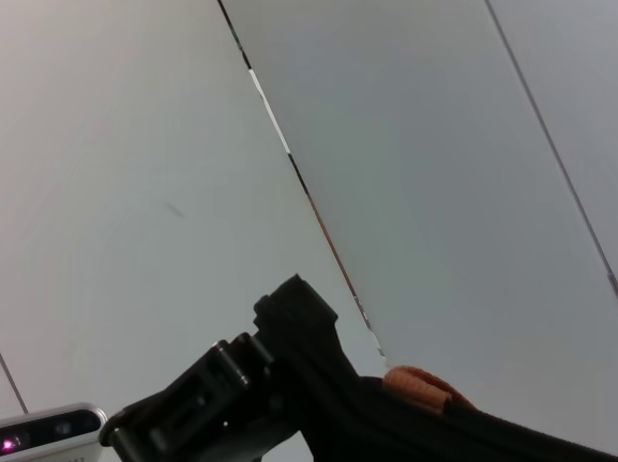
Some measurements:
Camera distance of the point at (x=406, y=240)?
~64.6 centimetres.

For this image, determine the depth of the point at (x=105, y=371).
~72.2 centimetres.

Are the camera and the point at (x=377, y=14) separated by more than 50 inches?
No.

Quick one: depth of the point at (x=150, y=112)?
~76.7 centimetres.

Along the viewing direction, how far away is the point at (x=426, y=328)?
~68.1 centimetres.

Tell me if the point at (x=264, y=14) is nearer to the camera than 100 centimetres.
Yes.

